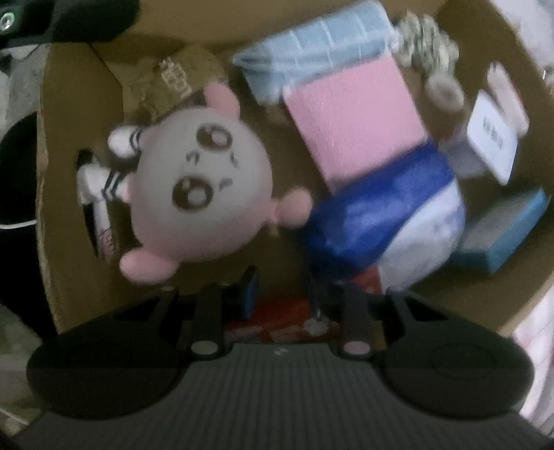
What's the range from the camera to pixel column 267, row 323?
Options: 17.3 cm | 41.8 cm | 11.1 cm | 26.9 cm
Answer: 17.3 cm
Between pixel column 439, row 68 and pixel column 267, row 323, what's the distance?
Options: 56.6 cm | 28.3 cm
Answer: 28.3 cm
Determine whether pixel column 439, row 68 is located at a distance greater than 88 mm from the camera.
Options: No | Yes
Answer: Yes
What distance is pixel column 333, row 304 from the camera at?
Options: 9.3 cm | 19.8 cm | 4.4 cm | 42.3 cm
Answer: 9.3 cm
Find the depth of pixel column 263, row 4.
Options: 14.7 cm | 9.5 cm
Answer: 14.7 cm
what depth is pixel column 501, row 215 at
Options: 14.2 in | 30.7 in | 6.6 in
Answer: 6.6 in
